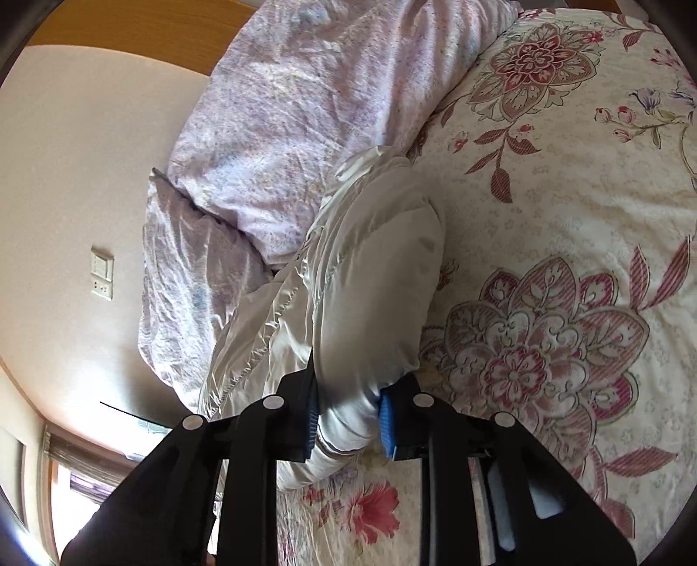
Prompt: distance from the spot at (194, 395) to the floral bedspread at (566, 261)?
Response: roughly 79.8 centimetres

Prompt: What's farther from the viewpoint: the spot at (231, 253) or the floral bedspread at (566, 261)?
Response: The spot at (231, 253) is further away.

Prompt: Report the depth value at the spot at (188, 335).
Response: Depth: 52.5 centimetres.

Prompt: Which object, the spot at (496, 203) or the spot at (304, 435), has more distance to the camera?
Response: The more distant is the spot at (496, 203).

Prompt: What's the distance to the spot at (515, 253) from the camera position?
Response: It's 14.7 centimetres away.

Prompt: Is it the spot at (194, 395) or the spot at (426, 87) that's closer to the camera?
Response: The spot at (426, 87).

